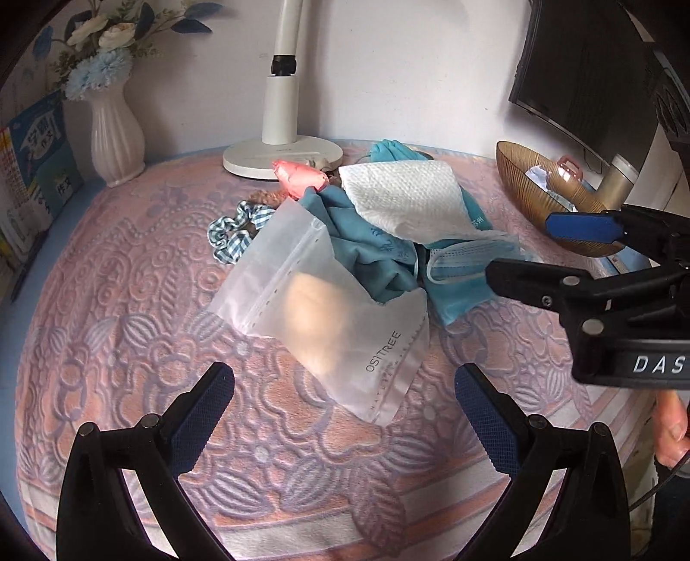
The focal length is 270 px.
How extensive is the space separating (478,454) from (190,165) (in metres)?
0.414

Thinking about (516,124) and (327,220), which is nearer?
(327,220)

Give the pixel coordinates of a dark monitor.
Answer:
(582, 65)

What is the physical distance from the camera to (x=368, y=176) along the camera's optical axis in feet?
0.595

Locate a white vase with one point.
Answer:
[117,134]

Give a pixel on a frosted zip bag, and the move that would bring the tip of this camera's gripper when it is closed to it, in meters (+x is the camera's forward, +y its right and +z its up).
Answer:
[311, 311], offset (0.004, -0.015, 0.023)

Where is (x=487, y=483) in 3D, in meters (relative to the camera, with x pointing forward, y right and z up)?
(0.109, 0.088, -0.117)

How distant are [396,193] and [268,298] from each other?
113 millimetres

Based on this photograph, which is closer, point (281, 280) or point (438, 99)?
point (281, 280)

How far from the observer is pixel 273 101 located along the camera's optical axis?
270 millimetres

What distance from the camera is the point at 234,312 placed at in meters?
0.151

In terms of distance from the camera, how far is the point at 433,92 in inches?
14.13

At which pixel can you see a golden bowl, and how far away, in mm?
[531, 186], 244 mm

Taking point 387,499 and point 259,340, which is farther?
point 259,340

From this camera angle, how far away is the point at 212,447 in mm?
111

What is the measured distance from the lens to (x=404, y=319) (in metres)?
0.145

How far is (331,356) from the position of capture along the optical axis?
13.5 centimetres

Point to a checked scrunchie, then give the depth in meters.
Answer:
(235, 233), 0.175 meters

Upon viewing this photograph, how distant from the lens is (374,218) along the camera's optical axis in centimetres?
15.1

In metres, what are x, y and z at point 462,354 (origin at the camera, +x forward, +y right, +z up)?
(0.167, 0.084, -0.046)

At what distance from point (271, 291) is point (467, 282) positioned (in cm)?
12.7

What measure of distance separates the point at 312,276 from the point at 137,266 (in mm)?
160

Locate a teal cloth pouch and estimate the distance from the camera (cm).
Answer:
[358,246], 15.8 cm
